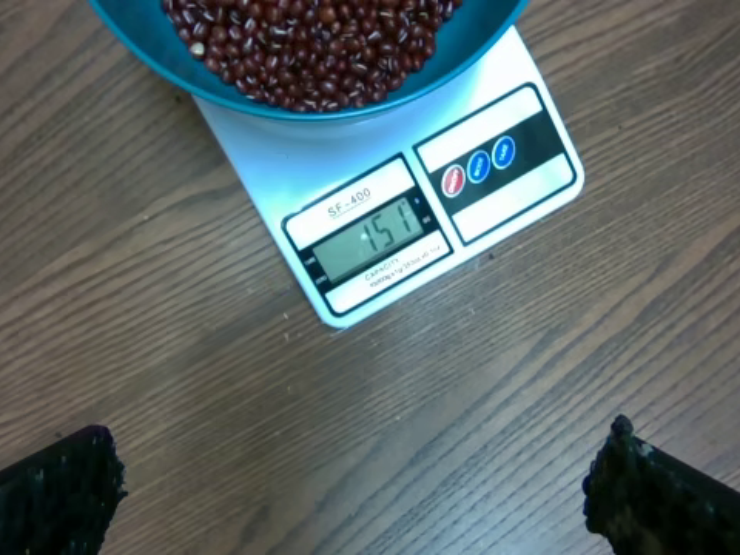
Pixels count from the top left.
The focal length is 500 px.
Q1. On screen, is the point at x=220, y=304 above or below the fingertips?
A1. In the image, the point at x=220, y=304 is above the fingertips.

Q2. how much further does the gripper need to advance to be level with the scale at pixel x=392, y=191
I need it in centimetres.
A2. It's 16.5 centimetres.

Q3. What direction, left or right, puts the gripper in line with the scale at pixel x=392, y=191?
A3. Right for the scale at pixel x=392, y=191.

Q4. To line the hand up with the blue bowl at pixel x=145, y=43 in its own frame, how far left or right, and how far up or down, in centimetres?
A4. The gripper should go 7.5 centimetres left and 7.0 centimetres up.

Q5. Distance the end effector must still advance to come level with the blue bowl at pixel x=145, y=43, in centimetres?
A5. About 11.6 centimetres along the axis.

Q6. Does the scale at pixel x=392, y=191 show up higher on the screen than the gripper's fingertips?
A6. Yes.

